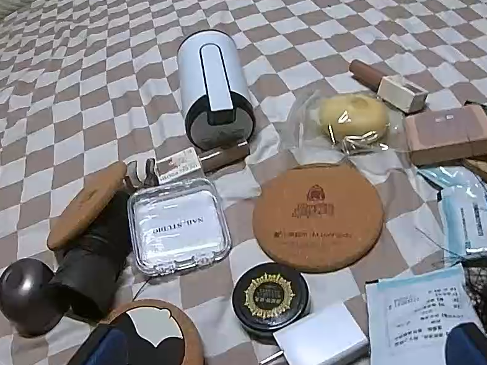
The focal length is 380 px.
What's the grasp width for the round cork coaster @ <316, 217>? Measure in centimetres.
9.6 centimetres
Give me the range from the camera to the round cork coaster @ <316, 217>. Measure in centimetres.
27.7 centimetres
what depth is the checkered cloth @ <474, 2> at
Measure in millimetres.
482 millimetres
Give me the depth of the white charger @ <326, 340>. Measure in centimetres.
20.7 centimetres
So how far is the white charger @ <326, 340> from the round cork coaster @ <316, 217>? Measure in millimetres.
99 millimetres
